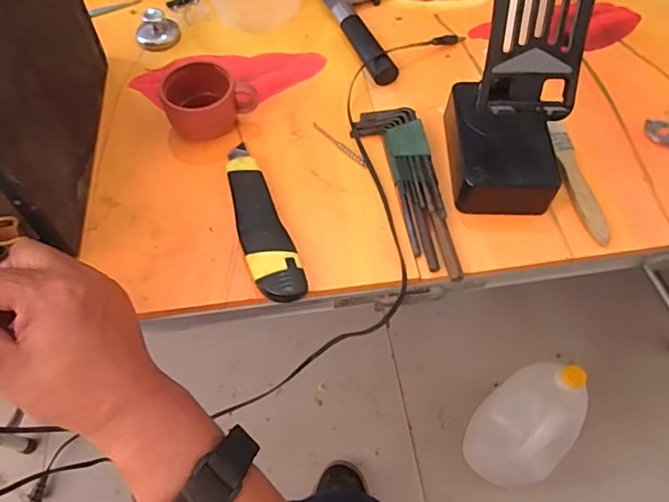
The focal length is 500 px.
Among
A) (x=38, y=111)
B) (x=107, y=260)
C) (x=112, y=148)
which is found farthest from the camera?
(x=112, y=148)

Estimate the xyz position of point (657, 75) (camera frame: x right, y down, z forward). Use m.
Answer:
(0.318, -0.175, 0.501)

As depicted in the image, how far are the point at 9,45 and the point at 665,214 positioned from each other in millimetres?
507

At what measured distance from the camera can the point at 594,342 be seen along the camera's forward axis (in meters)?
0.954

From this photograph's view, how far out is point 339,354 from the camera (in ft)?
2.885

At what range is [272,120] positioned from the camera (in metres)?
0.475

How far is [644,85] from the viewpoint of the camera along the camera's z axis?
0.496m

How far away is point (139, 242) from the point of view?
1.315 feet

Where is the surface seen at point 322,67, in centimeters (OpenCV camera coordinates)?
(-1.4, -19.1, 51.0)

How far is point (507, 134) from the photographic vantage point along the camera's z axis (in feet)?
1.367

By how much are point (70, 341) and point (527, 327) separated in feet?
2.837

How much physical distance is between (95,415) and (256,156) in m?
0.255

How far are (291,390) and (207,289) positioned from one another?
1.718 feet

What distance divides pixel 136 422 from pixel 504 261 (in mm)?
290

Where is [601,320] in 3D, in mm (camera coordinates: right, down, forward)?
(493, 129, 955)

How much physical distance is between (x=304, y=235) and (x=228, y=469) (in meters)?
0.194

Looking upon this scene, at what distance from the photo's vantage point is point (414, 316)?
3.044 feet

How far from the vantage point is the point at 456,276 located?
387mm

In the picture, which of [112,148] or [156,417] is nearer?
[156,417]

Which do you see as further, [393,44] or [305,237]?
[393,44]

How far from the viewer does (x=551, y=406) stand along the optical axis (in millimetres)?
660

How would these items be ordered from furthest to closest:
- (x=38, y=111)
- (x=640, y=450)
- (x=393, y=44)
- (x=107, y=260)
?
1. (x=640, y=450)
2. (x=393, y=44)
3. (x=107, y=260)
4. (x=38, y=111)

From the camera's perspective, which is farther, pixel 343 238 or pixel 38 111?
pixel 343 238
